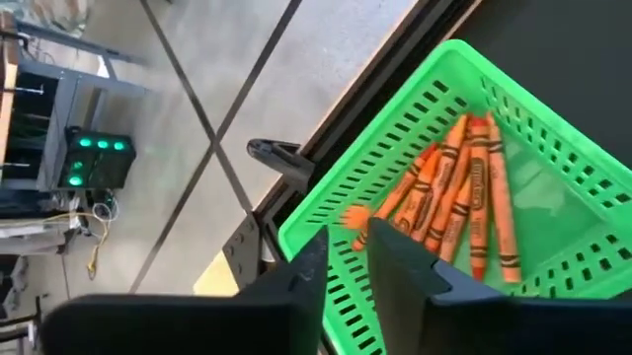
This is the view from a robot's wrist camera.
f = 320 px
In the image, the sideways direction away from the orange crayon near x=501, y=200 for the gripper is left.
The correct sideways move for the gripper to avoid the green basket near x=585, y=274 is to the left.
